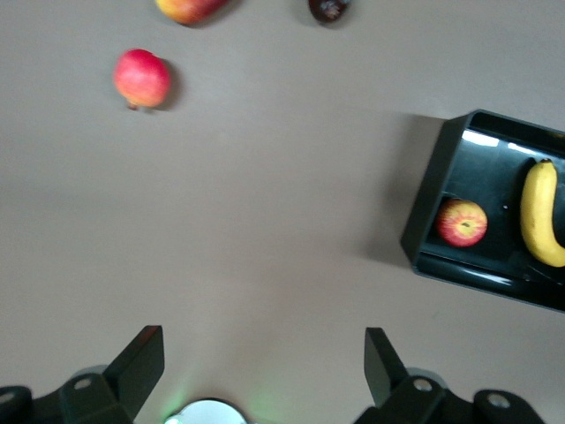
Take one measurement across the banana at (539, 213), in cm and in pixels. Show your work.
Physical span ~ 16.6 cm
Edge pixels: (535, 164), (545, 264)
Span in the image = sqrt((545 - 535)**2 + (264 - 164)**2) = 100 px
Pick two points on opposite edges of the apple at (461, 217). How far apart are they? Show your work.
Physical span ~ 7.4 cm
Edge pixels: (461, 199), (461, 246)
Span in the image = 246 - 199 = 47 px
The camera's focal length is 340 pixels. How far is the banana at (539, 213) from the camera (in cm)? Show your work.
Distance = focal length * physical span / span in the image = 340 * 16.6 / 100 = 56.4 cm
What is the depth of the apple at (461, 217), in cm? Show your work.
Distance = focal length * physical span / span in the image = 340 * 7.4 / 47 = 53.5 cm
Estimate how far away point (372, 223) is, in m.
0.592
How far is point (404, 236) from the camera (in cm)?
58.2
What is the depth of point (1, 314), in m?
0.664
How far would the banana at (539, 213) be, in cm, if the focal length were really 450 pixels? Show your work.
Distance = focal length * physical span / span in the image = 450 * 16.6 / 100 = 74.7 cm
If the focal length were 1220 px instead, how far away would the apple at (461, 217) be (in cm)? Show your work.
Distance = focal length * physical span / span in the image = 1220 * 7.4 / 47 = 192.1 cm
